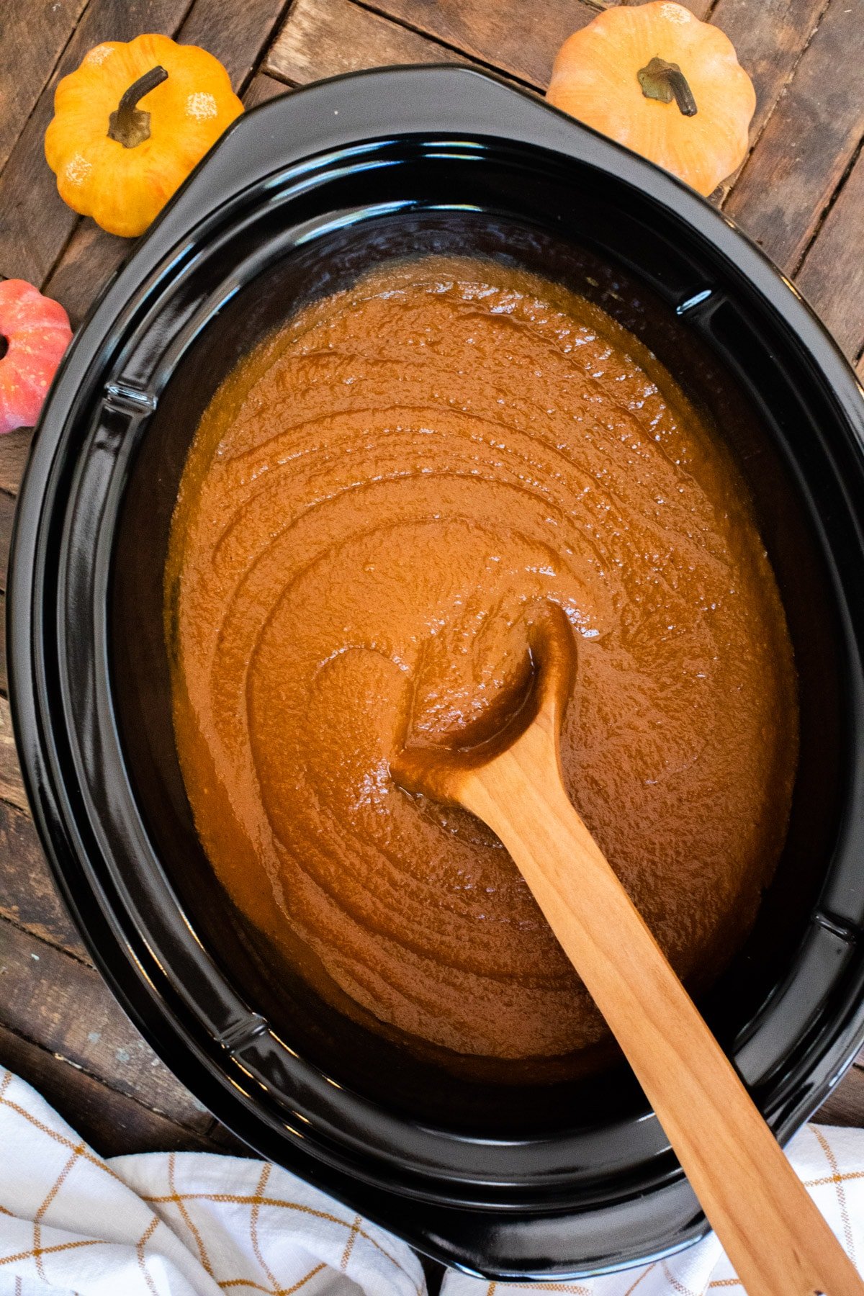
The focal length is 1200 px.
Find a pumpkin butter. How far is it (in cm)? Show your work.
Location: (432, 615)
Endpoints: (412, 265), (528, 1055)
Size in pixels = sqrt((528 - 412)^2 + (1055 - 265)^2) = 798 px
True size: about 25.9 cm
Depth = focal length * true size / size in pixels = 1200 * 25.9 / 798 = 38.9 cm
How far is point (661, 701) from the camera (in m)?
0.388
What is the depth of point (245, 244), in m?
0.356
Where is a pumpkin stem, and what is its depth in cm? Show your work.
Location: (134, 116)
Endpoints: (119, 142), (157, 66)
Size in pixels = sqrt((157 - 119)^2 + (142 - 66)^2) = 85 px
True size: about 3.0 cm
Depth = focal length * true size / size in pixels = 1200 * 3.0 / 85 = 42.4 cm
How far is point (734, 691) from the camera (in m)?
0.392
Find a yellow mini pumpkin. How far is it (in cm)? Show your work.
Location: (136, 129)
Endpoints: (71, 207), (199, 51)
Size in pixels = sqrt((199 - 71)^2 + (207 - 51)^2) = 202 px
True size: about 7.2 cm
Depth = focal length * true size / size in pixels = 1200 * 7.2 / 202 = 42.8 cm
